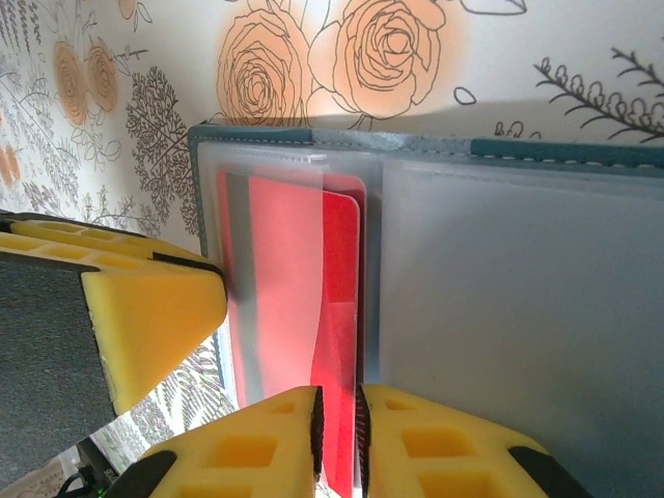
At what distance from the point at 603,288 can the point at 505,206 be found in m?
0.02

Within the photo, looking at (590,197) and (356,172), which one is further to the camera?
(356,172)

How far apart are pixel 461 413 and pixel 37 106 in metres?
0.29

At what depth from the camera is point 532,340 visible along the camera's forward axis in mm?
64

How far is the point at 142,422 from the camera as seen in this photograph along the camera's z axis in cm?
27.2

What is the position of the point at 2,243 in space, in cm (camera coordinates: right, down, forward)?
(-8.1, -0.1, 9.7)

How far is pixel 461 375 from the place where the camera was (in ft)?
0.24

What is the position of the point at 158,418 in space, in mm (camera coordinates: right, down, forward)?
(-108, 104, 246)

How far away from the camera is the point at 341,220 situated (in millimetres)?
84

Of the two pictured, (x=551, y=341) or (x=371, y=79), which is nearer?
(x=551, y=341)

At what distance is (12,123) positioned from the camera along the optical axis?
0.953 feet

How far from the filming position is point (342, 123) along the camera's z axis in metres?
0.10

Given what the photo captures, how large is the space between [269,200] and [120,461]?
36.4 centimetres

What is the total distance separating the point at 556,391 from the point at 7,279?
0.10 metres

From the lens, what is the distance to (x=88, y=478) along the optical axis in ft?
1.31

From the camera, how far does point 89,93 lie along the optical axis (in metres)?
0.19

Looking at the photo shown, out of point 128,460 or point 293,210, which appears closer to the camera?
point 293,210

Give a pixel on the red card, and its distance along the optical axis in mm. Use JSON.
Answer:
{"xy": [340, 259], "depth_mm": 86}
